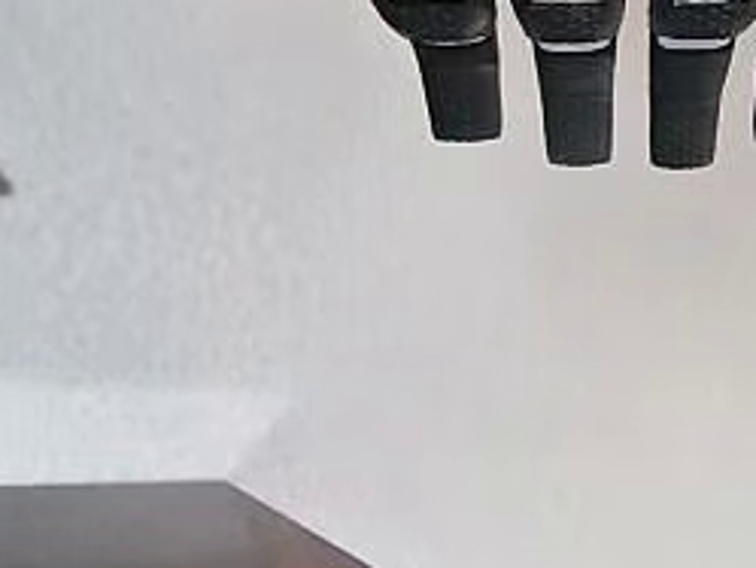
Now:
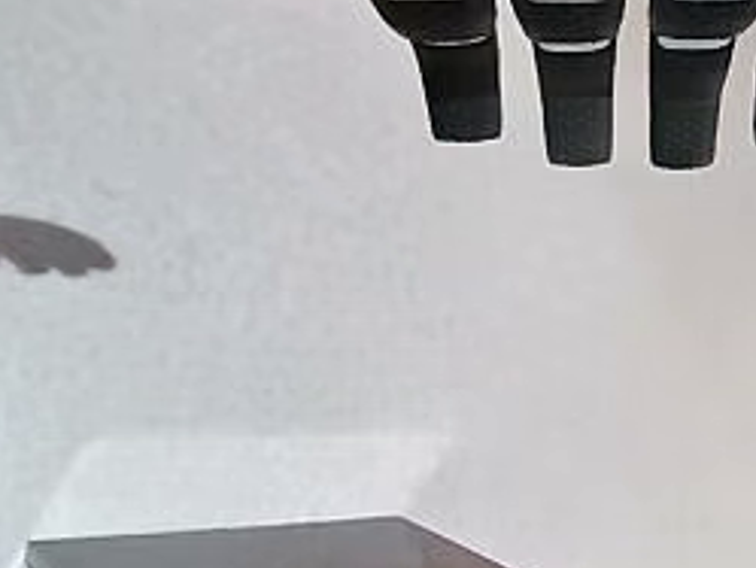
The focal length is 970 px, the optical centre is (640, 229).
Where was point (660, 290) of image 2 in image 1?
[525, 261]
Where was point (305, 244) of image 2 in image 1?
[136, 184]
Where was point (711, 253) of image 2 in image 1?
[583, 228]
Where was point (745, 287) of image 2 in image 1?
[614, 265]
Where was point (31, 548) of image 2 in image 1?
out of view
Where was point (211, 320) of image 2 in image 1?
[19, 258]
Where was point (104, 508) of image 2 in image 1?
out of view
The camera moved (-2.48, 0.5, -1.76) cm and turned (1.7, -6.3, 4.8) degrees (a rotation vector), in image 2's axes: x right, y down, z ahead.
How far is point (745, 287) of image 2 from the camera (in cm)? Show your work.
In image 1: (614, 265)
Lens distortion: small
With the camera's turn undone = (614, 265) rotated by (-1.7, 6.3, -4.8) degrees = (725, 292)
Shift in x = 725 - 745 = -20 px
Pixels from centre = 725 - 640 = 85 px
Depth = (focal length × move right - pixels from centre × move ahead) / shift = (970 × (-2.48) - 85 × (-1.76)) / (-20) = (-2405.6 - (-149.6)) / (-20) = -2256 / (-20) = 112.8 cm
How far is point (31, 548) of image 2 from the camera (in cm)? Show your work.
In image 1: out of view, so can't triangulate
Depth ≈ 61.3 cm
